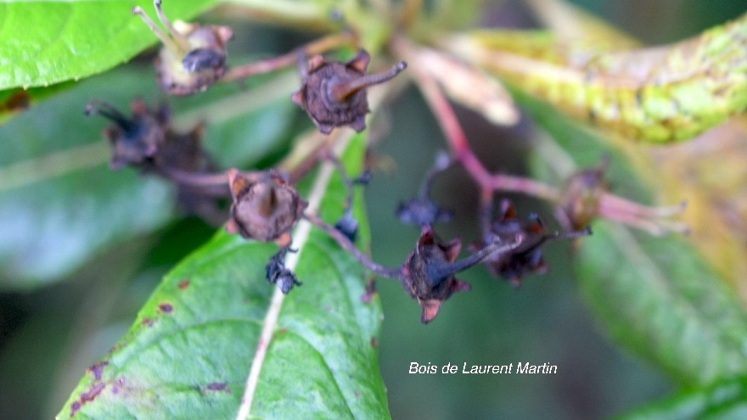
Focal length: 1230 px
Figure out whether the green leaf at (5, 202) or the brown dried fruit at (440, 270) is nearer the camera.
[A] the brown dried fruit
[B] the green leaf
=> A
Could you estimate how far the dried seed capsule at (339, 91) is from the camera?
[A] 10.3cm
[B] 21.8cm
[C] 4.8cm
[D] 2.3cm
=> A
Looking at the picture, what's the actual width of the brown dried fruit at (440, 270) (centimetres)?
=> 0.5cm
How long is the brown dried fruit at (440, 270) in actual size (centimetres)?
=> 1.0cm
